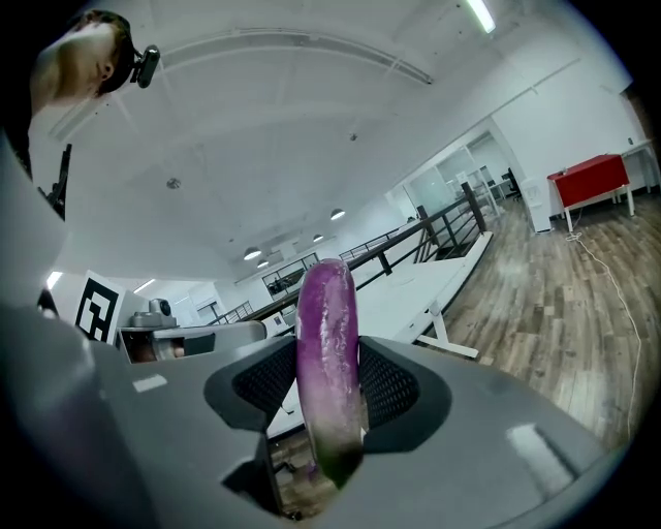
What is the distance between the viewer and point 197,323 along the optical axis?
4287 millimetres

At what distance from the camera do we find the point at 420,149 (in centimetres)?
293.3

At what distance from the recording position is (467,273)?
71.85 inches

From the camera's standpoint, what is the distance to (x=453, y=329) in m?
1.257

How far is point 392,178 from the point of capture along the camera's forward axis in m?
4.027

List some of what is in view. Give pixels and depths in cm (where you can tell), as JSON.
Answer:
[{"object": "counter", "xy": [414, 294], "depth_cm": 74.5}, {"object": "eggplant", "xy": [326, 340]}]

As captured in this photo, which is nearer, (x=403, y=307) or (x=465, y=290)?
(x=403, y=307)

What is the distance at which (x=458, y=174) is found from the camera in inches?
151.26

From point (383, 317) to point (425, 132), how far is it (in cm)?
417.5

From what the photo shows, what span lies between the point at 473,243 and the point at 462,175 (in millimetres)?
3052

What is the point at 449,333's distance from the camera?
1.253m

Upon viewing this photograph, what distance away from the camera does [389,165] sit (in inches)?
152.49

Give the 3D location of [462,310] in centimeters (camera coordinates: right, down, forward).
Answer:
(146.9, 54.4, 139.9)

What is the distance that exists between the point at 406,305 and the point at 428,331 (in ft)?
3.488

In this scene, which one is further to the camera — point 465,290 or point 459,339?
point 465,290

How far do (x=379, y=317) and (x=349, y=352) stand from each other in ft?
2.282

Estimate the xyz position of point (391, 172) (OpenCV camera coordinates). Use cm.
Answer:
(175.0, -257.8, 394.0)
